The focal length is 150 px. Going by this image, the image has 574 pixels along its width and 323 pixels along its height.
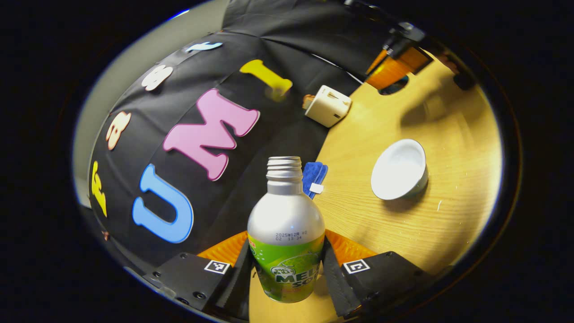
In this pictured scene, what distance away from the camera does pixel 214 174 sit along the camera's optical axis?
471mm

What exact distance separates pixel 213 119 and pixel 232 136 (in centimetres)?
11.9

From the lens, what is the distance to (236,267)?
0.064m

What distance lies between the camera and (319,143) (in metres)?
0.657

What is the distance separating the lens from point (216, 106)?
506 millimetres

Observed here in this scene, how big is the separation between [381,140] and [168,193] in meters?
0.687

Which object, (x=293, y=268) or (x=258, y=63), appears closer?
(x=293, y=268)

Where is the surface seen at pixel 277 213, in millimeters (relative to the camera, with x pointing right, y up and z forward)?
(-6, -37, 89)

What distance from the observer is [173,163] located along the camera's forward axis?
1.388 ft

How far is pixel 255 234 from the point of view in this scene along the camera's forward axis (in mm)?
88

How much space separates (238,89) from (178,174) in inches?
19.47

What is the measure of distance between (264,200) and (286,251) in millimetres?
45

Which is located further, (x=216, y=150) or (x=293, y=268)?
(x=216, y=150)

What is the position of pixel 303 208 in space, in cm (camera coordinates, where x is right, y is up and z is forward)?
(1.2, -3.5, 9.4)

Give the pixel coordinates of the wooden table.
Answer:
[448, 134]

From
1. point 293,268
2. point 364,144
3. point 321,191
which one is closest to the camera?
point 293,268

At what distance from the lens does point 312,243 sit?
0.276 ft

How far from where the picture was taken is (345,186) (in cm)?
32.1
